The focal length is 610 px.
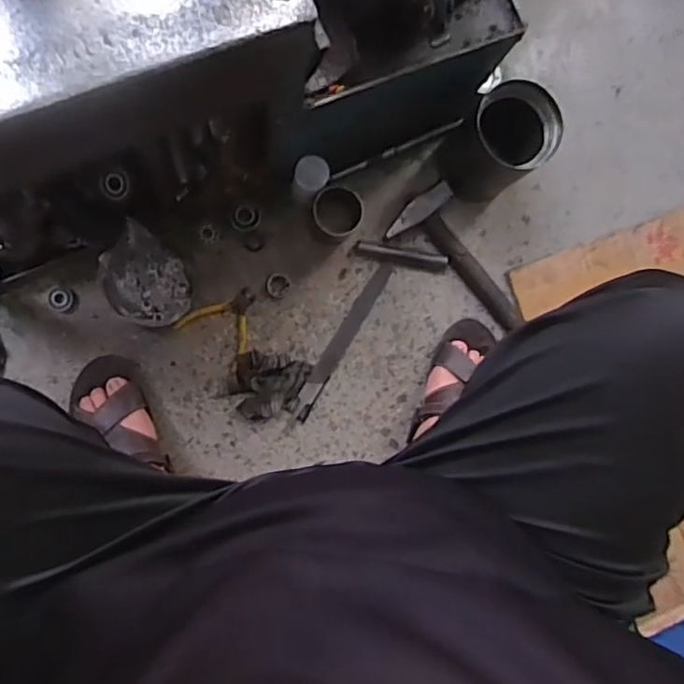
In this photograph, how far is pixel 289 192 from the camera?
883 millimetres

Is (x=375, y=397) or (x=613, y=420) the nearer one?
(x=613, y=420)

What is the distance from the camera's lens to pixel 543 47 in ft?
3.282

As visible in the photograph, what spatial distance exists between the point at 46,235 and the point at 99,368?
0.190 metres

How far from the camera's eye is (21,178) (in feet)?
1.991

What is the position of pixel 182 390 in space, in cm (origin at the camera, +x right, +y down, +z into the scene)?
(-23.0, 7.0, 88.6)

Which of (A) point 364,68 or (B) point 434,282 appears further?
(B) point 434,282

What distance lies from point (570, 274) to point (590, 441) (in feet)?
1.795

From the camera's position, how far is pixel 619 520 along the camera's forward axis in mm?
514

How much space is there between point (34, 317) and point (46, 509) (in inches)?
20.54

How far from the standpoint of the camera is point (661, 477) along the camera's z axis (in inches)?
20.67

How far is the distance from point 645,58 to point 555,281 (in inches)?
15.64

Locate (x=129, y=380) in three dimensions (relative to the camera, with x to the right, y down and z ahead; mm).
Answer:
(-293, 53, 844)

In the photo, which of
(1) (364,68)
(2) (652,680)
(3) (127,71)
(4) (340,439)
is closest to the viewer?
(2) (652,680)

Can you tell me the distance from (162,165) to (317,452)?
0.455 metres

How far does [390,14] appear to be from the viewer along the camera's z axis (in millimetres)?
645

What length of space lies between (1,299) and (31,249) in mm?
113

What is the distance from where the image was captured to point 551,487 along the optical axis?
503 mm

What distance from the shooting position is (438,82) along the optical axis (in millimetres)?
1002

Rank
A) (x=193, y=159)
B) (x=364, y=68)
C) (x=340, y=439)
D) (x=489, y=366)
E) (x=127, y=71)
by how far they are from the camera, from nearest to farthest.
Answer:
(x=127, y=71) → (x=489, y=366) → (x=364, y=68) → (x=193, y=159) → (x=340, y=439)

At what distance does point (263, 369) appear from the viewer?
2.870ft

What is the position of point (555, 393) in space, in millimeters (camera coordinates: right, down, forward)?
(176, 43, 504)

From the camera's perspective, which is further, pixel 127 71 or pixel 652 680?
pixel 127 71
